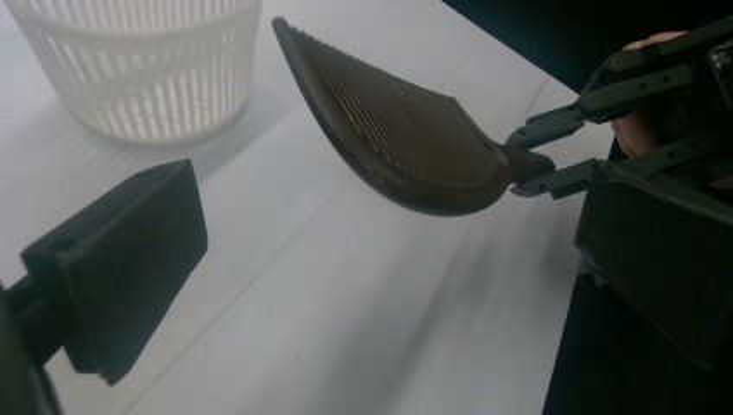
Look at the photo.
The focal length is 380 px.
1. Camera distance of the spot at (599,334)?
29 cm
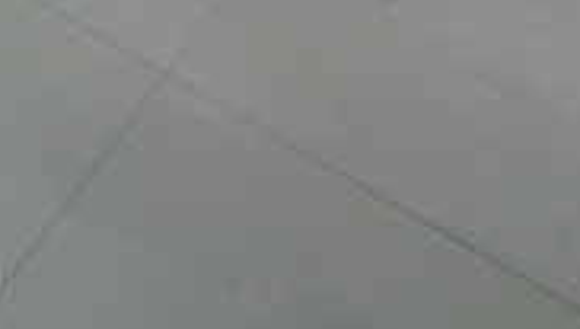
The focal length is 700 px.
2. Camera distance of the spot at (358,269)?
17 cm
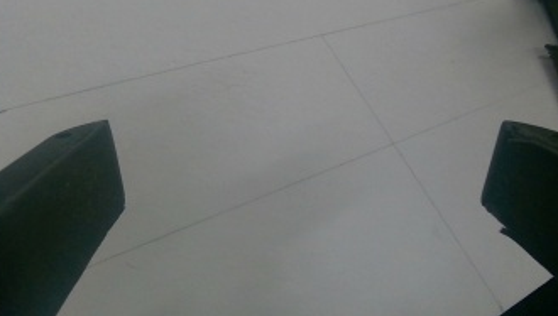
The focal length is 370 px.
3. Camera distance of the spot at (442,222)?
21 cm
